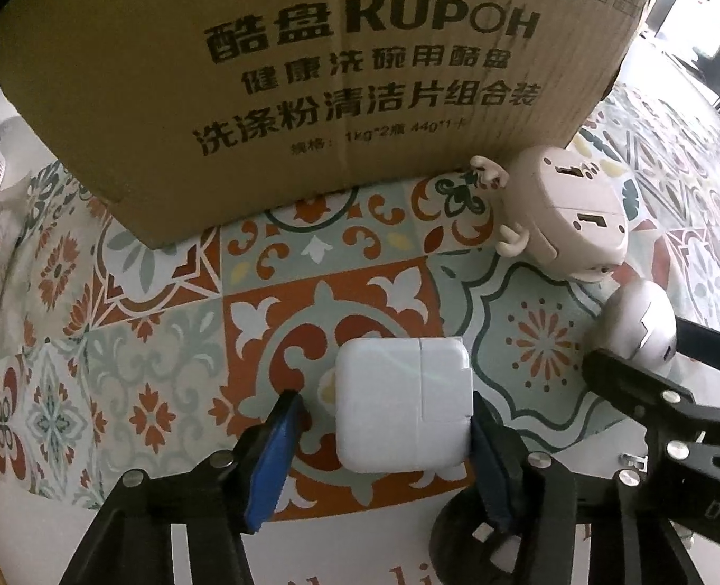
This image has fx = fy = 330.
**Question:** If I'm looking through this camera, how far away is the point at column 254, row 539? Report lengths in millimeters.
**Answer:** about 103 millimeters

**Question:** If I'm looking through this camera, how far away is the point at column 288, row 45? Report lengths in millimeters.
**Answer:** about 71 millimeters

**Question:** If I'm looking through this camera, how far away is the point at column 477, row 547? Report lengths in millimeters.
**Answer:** about 79 millimeters

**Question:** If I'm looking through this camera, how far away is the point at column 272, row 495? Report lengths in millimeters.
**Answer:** about 77 millimeters

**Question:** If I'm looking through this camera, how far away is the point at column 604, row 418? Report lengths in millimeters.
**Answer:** about 114 millimeters

